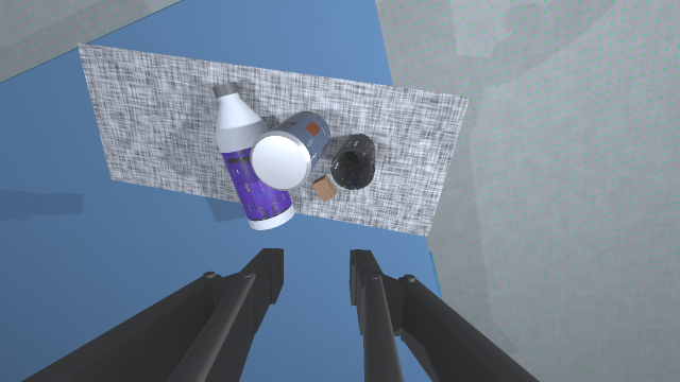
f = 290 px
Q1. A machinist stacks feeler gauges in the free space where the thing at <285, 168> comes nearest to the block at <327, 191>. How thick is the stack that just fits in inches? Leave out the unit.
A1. 1.2

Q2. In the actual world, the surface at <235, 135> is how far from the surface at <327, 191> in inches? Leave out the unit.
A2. 5.8

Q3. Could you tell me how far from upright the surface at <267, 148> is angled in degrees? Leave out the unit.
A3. 90

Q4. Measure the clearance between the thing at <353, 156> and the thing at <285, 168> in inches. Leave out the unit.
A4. 0.6

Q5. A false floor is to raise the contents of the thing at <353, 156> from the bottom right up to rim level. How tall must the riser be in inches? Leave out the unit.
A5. 3.0

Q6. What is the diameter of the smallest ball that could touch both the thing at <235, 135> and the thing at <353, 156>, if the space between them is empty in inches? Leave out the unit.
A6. 3.3

